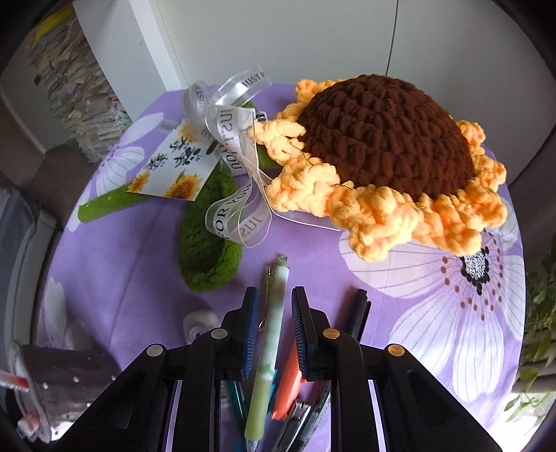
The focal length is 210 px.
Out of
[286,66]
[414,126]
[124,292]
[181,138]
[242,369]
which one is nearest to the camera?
[242,369]

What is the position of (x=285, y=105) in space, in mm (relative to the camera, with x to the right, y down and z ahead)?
(10, -156, 218)

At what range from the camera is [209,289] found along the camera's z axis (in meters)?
0.12

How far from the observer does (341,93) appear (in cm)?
11.3

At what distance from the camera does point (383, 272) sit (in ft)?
0.46

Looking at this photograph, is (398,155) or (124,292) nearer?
(398,155)

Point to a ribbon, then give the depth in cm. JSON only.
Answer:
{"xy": [226, 139], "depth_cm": 10.1}

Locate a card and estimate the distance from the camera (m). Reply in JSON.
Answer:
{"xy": [174, 170], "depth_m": 0.152}

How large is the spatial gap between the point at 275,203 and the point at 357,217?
44 millimetres

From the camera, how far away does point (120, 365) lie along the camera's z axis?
0.399 ft

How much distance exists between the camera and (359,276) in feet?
0.46

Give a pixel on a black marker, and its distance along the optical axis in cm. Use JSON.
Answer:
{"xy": [358, 313], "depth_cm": 12.3}

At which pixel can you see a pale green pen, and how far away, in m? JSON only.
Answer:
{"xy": [273, 334], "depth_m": 0.118}

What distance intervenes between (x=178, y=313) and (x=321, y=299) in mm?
104

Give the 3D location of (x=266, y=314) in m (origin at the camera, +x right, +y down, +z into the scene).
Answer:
(-0.006, 0.048, 0.129)

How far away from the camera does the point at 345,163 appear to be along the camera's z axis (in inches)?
4.35

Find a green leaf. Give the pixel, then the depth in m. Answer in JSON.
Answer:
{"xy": [205, 250], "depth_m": 0.137}

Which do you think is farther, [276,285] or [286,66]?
[286,66]

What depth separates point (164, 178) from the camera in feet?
0.49

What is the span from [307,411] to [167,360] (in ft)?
0.30

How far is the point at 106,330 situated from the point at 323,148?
0.23 m

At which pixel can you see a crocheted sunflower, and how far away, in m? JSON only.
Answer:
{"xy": [382, 132], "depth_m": 0.096}

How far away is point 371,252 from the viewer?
0.09 m
